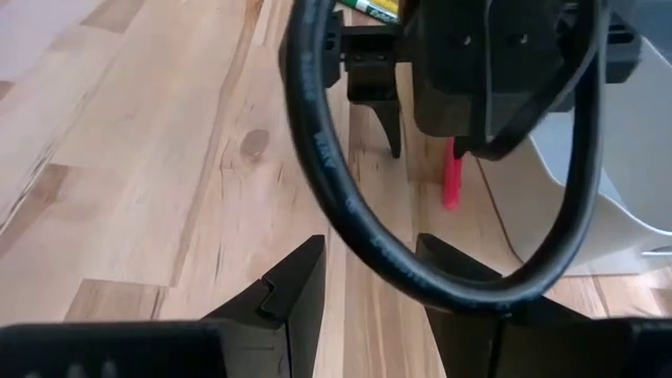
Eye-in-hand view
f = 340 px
[request] Along the approach vector, what's the offset from the TCP to the white bin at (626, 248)?
[reply] 0.062 metres.
[request] Gripper needs to go left or right to reach the white bin?
[reply] Right.
